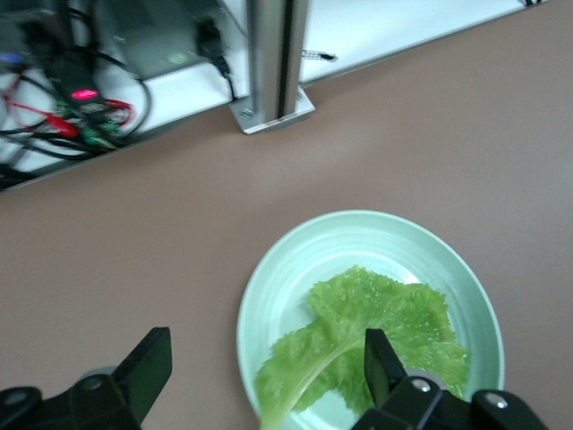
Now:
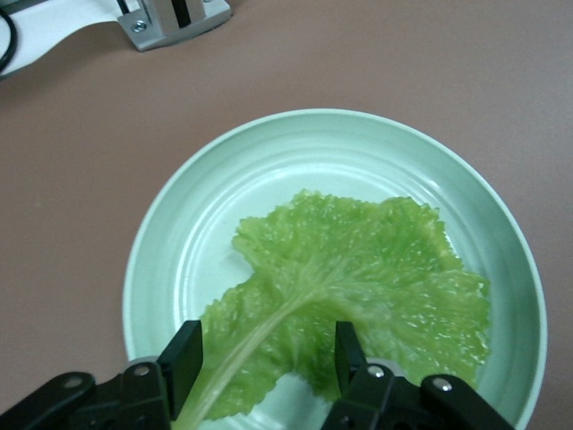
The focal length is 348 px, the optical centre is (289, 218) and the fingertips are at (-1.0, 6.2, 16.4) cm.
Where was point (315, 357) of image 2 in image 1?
[351, 383]
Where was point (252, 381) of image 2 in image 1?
[309, 391]
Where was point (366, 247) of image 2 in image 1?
[394, 316]
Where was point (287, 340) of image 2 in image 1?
[335, 370]
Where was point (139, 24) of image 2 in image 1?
[245, 112]
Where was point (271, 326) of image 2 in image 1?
[330, 361]
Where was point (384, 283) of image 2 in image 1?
[402, 342]
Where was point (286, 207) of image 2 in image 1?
[342, 276]
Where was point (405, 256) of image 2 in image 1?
[418, 324]
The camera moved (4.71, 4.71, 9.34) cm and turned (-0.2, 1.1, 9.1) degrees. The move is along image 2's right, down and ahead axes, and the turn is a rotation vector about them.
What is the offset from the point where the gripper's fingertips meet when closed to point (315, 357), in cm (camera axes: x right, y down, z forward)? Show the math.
In image 1: (351, 383)
Lens distortion: small
Corrected for the turn = (351, 383) rotated by (0.2, -1.1, -9.1) degrees = (369, 370)
Shift in x = 369 − 315 = 54 px
Pixels from centre = 369 − 289 = 80 px
Depth = (focal length × move right − pixels from centre × move ahead) ÷ shift = (348 × 4.71 − 80 × 9.34) ÷ 54 = (1639.08 − 747.2) ÷ 54 = 891.88 ÷ 54 = 16.5 cm
Right of the camera = (x − centre x) × depth ÷ focal length = (315 − 289) × 16.5 ÷ 348 = 1.2 cm
Down from the camera = (y − centre y) × depth ÷ focal length = (357 − 218) × 16.5 ÷ 348 = 6.6 cm
From the fingertips = (right, down, depth) − fingertips = (1.2, 6.6, 16.5) − (-1.0, 6.2, 16.4) = (2.2, 0.4, 0.1) cm
Would closing now pinch that exact spot? maybe
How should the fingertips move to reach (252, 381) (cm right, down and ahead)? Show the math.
In image 1: (309, 391)
Lens distortion: small
Corrected for the turn = (309, 391) rotated by (0.2, -1.1, -9.1) degrees = (329, 384)
Shift in x = 329 − 252 = 77 px
Pixels from centre = 329 − 289 = 40 px
Depth = (focal length × move right − pixels from centre × move ahead) ÷ shift = (348 × 4.71 − 40 × 9.34) ÷ 77 = (1639.08 − 373.6) ÷ 77 = 1265.48 ÷ 77 = 16.4 cm
Right of the camera = (x − centre x) × depth ÷ focal length = (252 − 289) × 16.4 ÷ 348 = -1.7 cm
Down from the camera = (y − centre y) × depth ÷ focal length = (381 − 218) × 16.4 ÷ 348 = 7.7 cm
From the fingertips = (right, down, depth) − fingertips = (-1.7, 7.7, 16.4) − (-1.0, 6.2, 16.4) = (-0.7, 1.5, 0.0) cm
Would closing now pinch that exact spot? maybe
